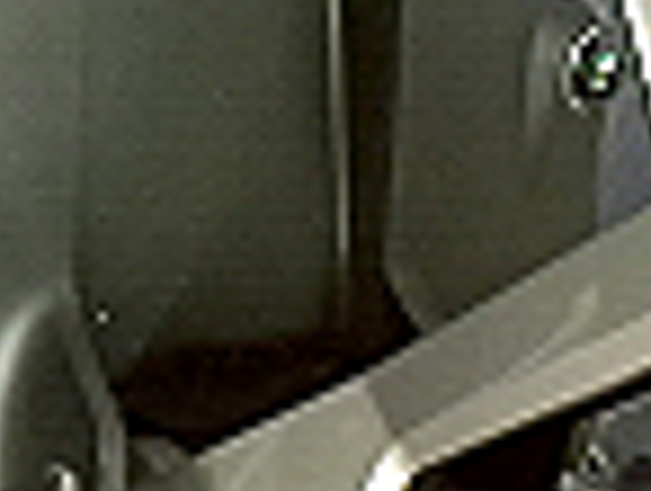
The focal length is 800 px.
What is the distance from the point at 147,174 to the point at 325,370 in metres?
0.15

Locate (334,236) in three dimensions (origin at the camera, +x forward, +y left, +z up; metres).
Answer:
(0.469, -0.004, 0.005)

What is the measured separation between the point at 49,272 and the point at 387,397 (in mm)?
142

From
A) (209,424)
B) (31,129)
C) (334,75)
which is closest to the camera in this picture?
(31,129)

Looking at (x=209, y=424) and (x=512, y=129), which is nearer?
(x=209, y=424)

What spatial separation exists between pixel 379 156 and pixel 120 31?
0.538 feet

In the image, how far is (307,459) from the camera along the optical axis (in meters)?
0.27

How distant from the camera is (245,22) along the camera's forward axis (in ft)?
1.39

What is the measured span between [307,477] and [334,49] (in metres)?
0.28

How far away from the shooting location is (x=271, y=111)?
435 millimetres

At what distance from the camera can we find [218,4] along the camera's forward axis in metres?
0.41

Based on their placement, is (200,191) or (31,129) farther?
(200,191)

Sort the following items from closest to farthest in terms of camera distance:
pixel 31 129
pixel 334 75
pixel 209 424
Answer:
pixel 31 129 → pixel 209 424 → pixel 334 75

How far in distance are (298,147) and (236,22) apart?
7.8 cm

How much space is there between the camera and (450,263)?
0.51 metres

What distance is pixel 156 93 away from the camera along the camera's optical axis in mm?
382

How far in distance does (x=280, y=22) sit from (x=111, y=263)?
0.553 ft

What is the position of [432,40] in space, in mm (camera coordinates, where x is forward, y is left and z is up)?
(467, -59, 117)

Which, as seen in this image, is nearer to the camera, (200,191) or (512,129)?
(200,191)

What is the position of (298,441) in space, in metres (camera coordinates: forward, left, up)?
(0.267, 0.010, -0.064)

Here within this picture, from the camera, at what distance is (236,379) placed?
0.42m

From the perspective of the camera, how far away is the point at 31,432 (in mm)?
296

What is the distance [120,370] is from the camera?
0.38 m
